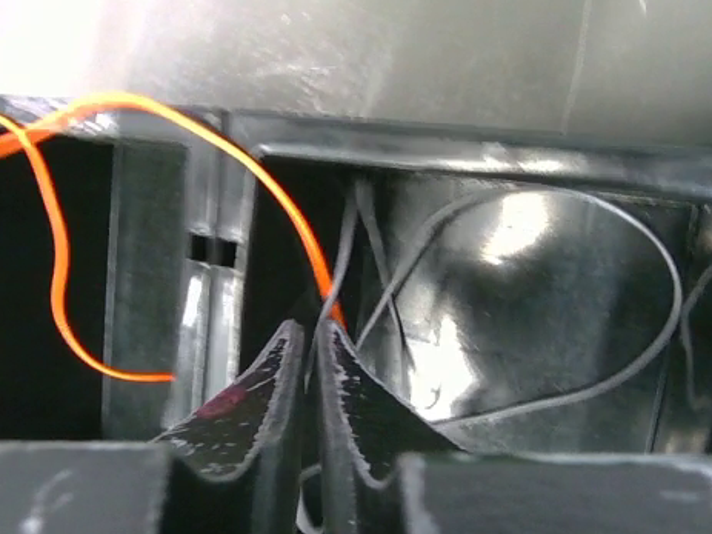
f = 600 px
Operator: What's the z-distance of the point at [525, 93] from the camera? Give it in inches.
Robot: About 7.5 in
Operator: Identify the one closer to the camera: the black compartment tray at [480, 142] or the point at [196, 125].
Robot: The black compartment tray at [480, 142]
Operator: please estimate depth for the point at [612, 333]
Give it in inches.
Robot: About 7.3 in
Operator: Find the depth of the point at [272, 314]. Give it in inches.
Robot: About 6.4 in
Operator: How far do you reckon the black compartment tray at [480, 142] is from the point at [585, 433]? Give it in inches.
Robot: About 4.5 in
